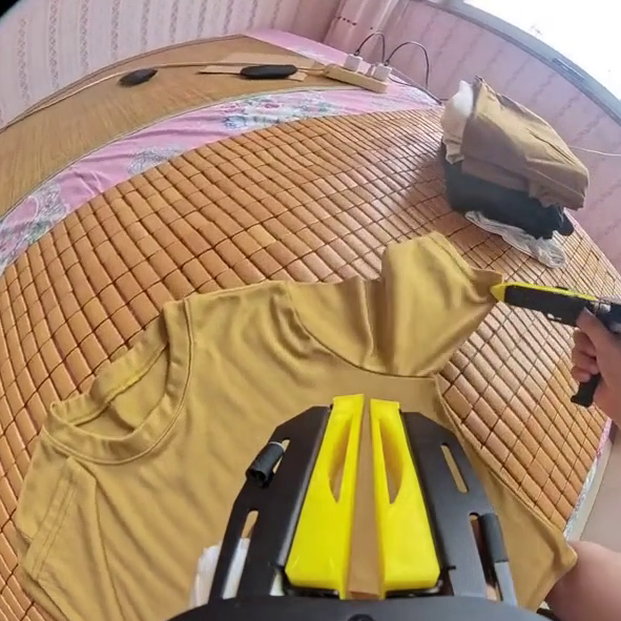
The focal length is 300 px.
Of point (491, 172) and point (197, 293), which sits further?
point (491, 172)

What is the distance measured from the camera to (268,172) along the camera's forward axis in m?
0.45

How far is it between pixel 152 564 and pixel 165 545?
0.02 m

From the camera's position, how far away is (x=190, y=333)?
28.6cm

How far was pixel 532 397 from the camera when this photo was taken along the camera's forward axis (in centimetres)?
30.9

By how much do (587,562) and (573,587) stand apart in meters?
0.04

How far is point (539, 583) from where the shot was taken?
17.2 cm

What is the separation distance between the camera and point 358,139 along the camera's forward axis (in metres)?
0.56

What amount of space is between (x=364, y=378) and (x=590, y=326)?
0.773 feet

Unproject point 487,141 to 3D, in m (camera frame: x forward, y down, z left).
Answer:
(0.383, -0.284, -0.248)

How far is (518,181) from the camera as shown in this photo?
15.50 inches

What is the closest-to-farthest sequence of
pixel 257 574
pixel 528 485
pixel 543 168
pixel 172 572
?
pixel 257 574
pixel 172 572
pixel 528 485
pixel 543 168

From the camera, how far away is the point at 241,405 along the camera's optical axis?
26.3 centimetres

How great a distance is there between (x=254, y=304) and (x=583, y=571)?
56.4 centimetres

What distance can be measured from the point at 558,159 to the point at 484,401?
17.06 inches

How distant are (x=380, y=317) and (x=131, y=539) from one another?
0.33 m

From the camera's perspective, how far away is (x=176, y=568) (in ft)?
0.59

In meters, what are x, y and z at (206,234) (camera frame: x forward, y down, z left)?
(0.365, -0.097, 0.129)

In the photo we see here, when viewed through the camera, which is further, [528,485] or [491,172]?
[491,172]

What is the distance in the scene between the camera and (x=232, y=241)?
1.198 ft

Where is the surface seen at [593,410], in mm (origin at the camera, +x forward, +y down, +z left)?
(316, 131, -457)

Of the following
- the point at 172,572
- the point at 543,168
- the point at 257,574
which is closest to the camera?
the point at 257,574

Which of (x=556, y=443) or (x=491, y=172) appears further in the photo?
(x=491, y=172)
